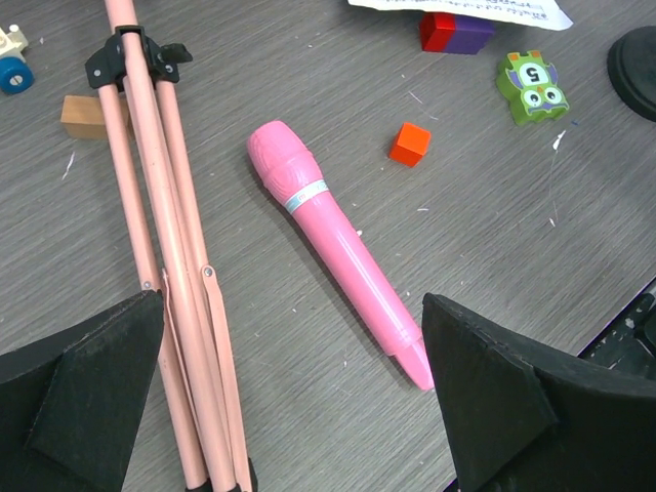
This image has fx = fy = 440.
Question: If this photo were mirrored horizontally, on which side of the gripper would the red block at (x=439, y=23) appear, right or left?
(a) right
(b) left
Answer: b

Question: If a strip of tape covers one side edge of the picture far enough to hide the pink microphone but not the red block at (x=439, y=23), which edge is it on: left or right?
(a) left
(b) right
Answer: a

Question: Cropping in from just one edge, from which edge, bottom or top, would the pink microphone survive longer than the red block at (x=439, y=23)?
(a) bottom
(b) top
Answer: b

